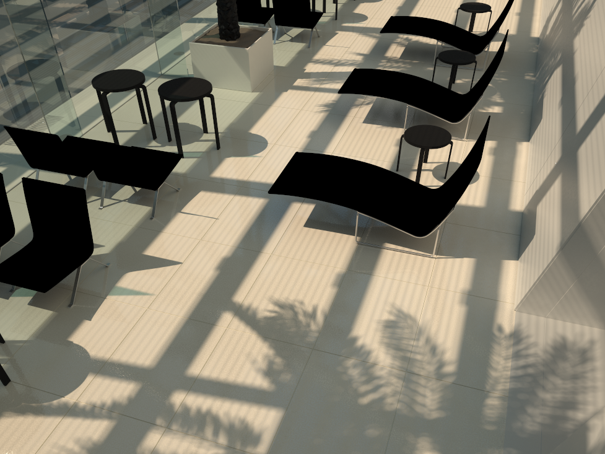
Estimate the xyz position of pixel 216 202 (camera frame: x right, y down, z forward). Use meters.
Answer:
(-1.02, -0.28, 6.51)

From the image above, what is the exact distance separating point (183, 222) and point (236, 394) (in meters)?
2.55

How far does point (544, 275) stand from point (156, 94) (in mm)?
6694

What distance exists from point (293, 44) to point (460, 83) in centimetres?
331

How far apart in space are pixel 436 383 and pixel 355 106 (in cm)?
529

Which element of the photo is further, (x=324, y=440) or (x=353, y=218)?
(x=353, y=218)

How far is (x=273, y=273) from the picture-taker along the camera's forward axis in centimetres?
544

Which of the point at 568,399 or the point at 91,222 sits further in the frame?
the point at 91,222

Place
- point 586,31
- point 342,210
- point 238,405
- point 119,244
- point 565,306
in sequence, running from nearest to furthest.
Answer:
1. point 238,405
2. point 565,306
3. point 119,244
4. point 342,210
5. point 586,31

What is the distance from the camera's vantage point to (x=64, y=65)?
24.5 ft

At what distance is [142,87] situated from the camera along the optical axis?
24.3ft

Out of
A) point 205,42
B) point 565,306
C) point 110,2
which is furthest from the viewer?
point 205,42

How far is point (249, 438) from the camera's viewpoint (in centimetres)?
386

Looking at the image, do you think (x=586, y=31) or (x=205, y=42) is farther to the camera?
(x=205, y=42)

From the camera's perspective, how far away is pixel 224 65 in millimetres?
8981

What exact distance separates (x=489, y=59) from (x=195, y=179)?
6.02m

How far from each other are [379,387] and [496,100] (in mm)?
5983

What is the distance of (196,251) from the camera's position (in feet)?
18.9

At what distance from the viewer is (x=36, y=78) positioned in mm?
6898

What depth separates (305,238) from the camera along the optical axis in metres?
5.92

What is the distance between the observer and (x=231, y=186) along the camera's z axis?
6792 millimetres

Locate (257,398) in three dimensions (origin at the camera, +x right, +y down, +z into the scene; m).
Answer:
(-0.36, 1.36, 4.17)

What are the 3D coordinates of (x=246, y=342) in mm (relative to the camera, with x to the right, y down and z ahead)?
(-493, 1009, 4672)
